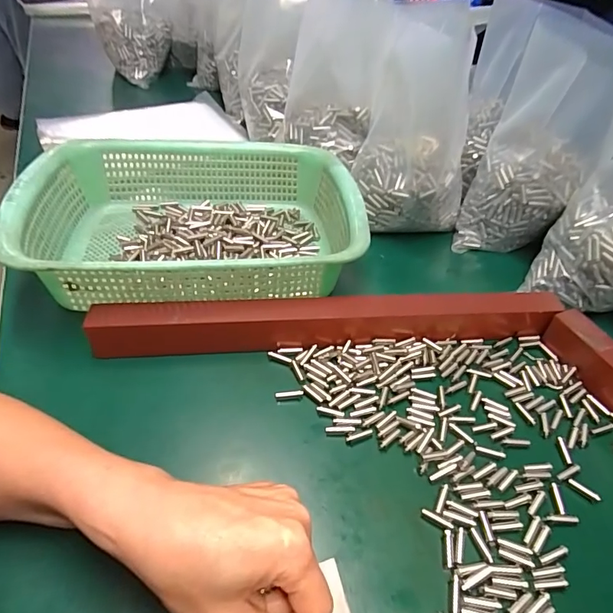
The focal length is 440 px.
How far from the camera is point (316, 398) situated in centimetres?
34.5

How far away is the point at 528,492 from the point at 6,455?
314mm

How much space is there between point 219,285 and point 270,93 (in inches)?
14.26

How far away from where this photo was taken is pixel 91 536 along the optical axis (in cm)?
21.1

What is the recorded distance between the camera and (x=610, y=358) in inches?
13.26

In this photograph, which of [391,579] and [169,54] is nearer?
[391,579]

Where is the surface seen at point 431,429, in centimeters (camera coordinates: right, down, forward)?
(9.4, 9.2, 32.3)

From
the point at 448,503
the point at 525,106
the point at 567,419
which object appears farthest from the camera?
the point at 525,106

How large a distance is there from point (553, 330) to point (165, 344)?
338mm

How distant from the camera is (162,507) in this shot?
21.5 cm

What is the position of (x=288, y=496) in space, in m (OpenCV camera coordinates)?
(-0.009, 0.100, 0.235)

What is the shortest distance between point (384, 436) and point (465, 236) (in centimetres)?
28.2

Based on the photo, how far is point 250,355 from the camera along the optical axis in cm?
38.1

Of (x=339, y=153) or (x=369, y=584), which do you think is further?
(x=339, y=153)

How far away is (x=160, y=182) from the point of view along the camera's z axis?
51.0 centimetres

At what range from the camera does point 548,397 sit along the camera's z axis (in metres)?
0.349

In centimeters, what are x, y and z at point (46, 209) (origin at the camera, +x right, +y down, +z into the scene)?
(-23.0, -8.6, 41.4)

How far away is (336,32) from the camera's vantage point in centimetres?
49.3

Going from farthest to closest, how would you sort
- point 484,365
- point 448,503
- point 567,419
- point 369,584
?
point 484,365 > point 567,419 > point 448,503 > point 369,584

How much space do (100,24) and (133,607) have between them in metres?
0.891

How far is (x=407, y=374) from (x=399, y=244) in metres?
0.194

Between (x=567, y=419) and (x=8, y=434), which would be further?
(x=567, y=419)

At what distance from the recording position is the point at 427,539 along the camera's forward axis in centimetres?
27.3
